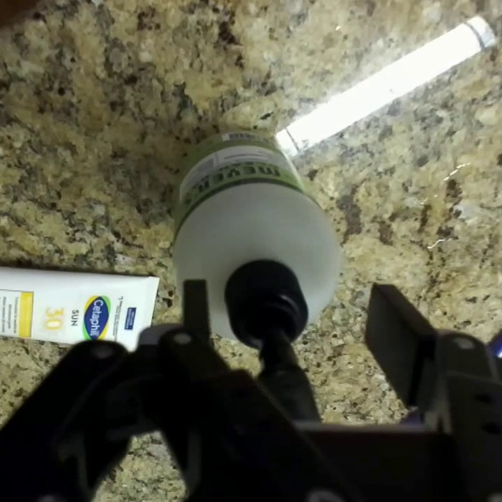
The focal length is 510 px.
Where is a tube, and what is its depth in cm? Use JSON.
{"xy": [63, 307], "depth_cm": 32.4}
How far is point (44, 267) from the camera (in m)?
0.329
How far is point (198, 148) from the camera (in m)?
0.274
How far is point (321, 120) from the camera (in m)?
0.289
